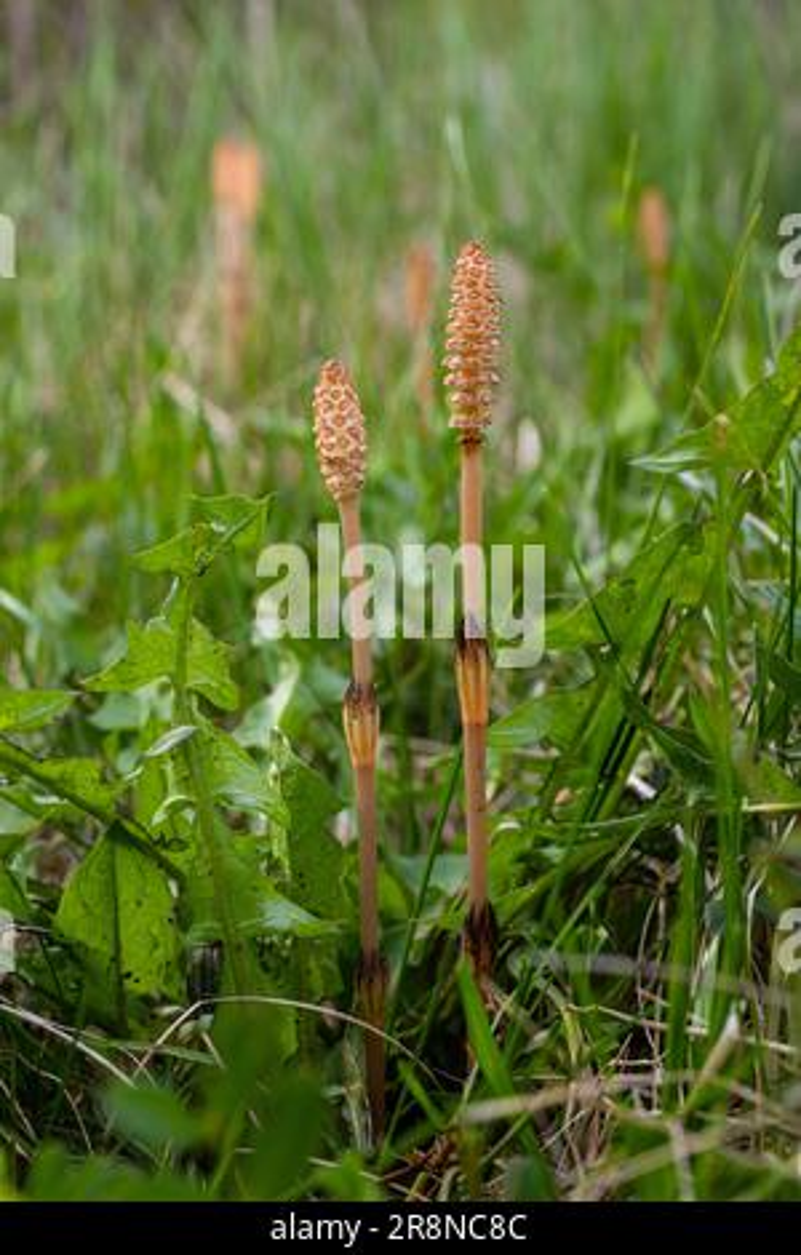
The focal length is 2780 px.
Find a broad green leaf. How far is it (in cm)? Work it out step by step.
Position in the image: (124, 917)
Opposite edges: (94, 845), (156, 991)
Size in pixels = sqrt((156 - 94)^2 + (991 - 845)^2) = 159 px
Actual size: about 3.3 cm
Depth = focal length * actual size / size in pixels = 2780 * 3.3 / 159 = 57.7 cm
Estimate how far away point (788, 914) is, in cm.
56.1
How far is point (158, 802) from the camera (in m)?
0.59
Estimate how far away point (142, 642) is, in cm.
57.8
